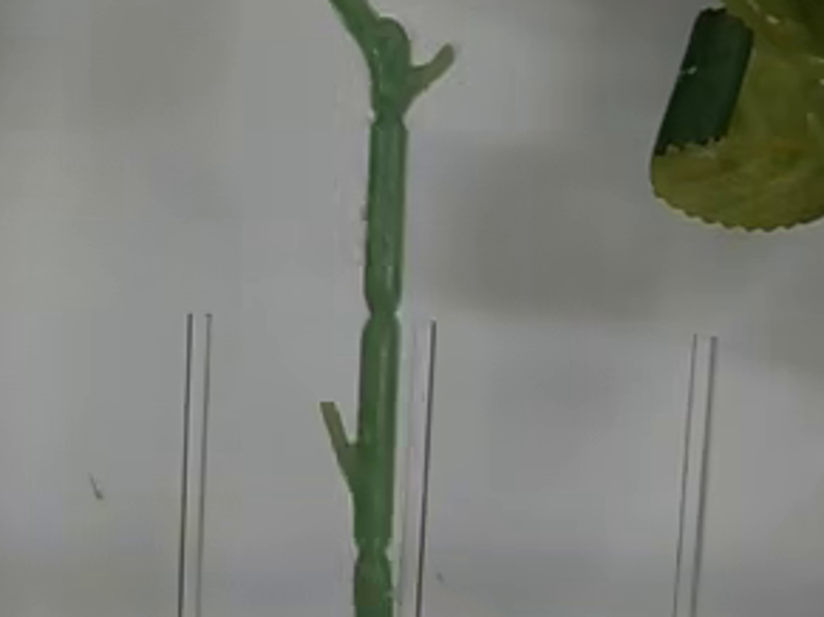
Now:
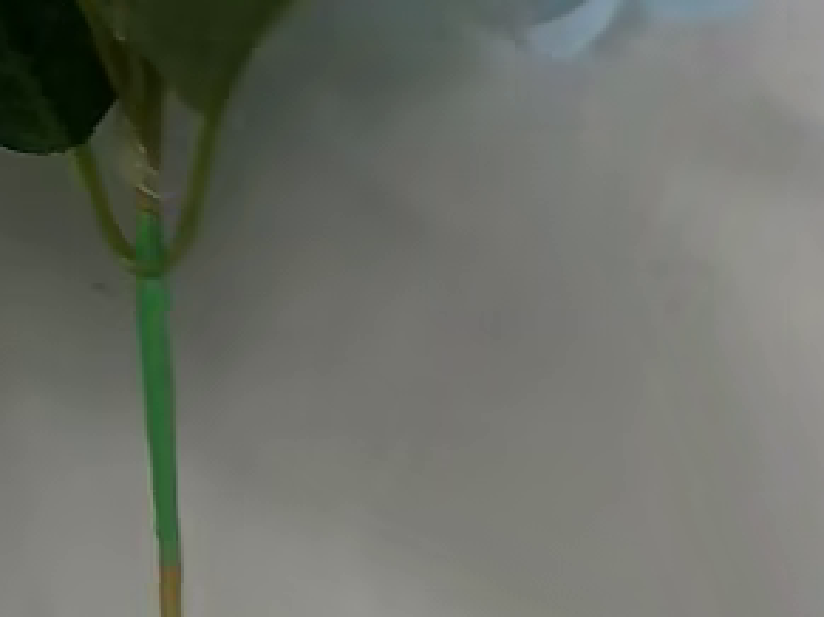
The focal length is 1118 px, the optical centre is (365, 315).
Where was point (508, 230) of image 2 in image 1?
out of view
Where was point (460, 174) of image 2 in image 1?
out of view
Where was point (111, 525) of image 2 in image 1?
out of view
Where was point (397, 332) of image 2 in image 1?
out of view
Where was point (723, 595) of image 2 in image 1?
out of view
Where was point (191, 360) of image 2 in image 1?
out of view
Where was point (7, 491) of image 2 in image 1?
out of view
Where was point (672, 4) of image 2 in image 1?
out of view
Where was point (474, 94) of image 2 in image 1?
out of view
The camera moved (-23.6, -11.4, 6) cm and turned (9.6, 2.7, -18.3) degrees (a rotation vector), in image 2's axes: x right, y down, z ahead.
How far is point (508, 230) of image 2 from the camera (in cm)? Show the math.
In image 1: out of view, so can't triangulate
Estimated depth ≈ 17.5 cm
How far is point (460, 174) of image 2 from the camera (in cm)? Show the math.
In image 1: out of view, so can't triangulate
Estimated depth ≈ 17.5 cm
